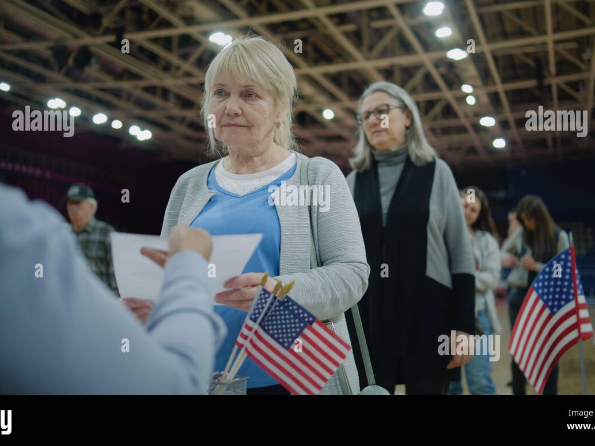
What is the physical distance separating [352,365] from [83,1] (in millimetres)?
6935

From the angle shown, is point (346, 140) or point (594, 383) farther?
point (346, 140)

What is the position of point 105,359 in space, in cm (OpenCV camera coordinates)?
(-21, 15, 60)

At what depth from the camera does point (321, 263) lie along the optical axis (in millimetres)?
1328

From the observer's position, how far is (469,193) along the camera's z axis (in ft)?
11.7

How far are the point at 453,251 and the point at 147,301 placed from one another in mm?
1496

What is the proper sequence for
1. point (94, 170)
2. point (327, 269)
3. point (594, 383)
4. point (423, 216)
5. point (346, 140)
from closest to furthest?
point (327, 269) → point (423, 216) → point (594, 383) → point (94, 170) → point (346, 140)

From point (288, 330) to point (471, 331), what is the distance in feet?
3.98

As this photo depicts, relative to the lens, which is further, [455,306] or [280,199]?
[455,306]

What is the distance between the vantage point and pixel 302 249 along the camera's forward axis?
128cm

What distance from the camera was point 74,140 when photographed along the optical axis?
29.4 ft

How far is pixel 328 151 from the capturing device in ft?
52.0

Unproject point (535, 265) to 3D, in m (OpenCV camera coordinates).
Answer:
(1.94, 0.35, 4.46)

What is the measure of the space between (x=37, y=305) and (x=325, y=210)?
0.82 meters

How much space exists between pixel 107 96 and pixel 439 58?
606cm

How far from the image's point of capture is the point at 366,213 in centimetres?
222

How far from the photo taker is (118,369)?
1.99ft

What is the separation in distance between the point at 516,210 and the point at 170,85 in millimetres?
7252

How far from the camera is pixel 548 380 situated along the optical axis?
3.86m

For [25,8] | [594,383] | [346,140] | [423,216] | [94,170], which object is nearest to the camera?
[423,216]

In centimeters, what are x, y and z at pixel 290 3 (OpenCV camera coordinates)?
(-10, -307, 768)

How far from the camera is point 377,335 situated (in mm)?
2196
